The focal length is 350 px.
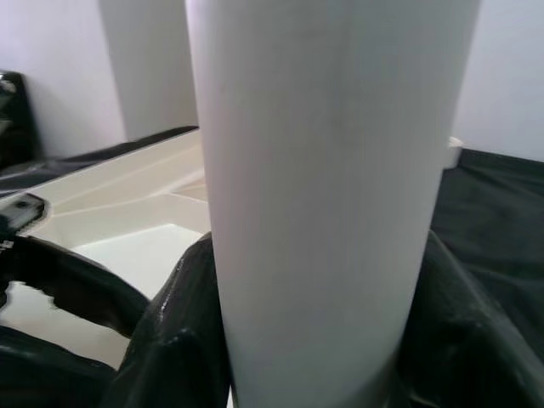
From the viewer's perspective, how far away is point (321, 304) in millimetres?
53

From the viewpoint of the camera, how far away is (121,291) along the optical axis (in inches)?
6.05

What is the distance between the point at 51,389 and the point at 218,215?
0.089 metres

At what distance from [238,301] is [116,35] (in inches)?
40.24

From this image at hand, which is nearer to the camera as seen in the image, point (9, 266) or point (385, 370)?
point (385, 370)

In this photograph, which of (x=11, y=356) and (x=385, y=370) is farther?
(x=11, y=356)

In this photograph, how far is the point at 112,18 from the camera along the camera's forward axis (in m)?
0.861

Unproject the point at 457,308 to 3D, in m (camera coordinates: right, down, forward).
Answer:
(0.030, 0.018, 0.055)

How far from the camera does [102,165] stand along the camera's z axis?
1.150 ft

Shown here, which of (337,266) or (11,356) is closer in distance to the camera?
(337,266)

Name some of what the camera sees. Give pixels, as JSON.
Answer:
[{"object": "white tabletop underside", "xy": [127, 195]}]

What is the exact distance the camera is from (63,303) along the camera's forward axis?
0.530 feet

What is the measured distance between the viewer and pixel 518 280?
0.824 ft

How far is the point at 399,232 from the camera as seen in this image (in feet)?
0.175

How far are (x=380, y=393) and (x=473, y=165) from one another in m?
0.503

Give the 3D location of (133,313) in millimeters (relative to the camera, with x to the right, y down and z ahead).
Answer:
(-62, 50, 151)

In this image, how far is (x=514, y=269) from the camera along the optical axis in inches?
10.38
